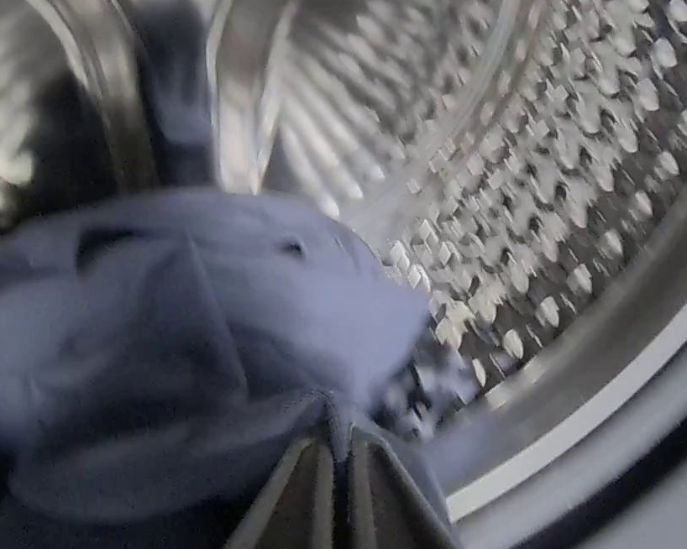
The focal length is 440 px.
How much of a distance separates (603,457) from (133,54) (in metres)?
0.268

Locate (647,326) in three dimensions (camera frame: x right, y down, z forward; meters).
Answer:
(0.095, 0.019, 0.121)

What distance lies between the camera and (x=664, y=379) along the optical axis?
0.363 ft

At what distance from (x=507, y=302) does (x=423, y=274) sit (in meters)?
0.072

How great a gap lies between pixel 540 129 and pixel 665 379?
0.680 feet

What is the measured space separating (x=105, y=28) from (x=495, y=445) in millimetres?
257

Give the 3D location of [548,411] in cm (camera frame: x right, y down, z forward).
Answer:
(6.6, 4.6, 13.3)

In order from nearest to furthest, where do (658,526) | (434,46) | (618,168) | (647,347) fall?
(658,526)
(647,347)
(618,168)
(434,46)

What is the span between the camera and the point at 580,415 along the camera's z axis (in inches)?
4.90

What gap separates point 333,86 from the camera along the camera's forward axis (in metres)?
0.264

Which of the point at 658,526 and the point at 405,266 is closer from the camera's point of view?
the point at 658,526

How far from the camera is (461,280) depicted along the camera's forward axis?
297 mm

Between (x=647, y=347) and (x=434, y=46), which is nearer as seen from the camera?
(x=647, y=347)

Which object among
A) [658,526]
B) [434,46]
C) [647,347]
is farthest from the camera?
[434,46]

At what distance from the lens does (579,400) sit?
0.417 ft

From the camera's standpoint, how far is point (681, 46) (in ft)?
0.575

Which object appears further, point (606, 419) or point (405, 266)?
point (405, 266)

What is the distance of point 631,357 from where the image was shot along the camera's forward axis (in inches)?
4.75

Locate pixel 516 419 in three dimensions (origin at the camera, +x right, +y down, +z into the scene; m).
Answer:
(0.058, 0.050, 0.141)

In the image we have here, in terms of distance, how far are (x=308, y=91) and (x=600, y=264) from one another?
0.662 ft

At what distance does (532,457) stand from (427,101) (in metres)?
0.268

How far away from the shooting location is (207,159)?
251 millimetres

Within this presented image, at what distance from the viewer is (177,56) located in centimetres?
20.6
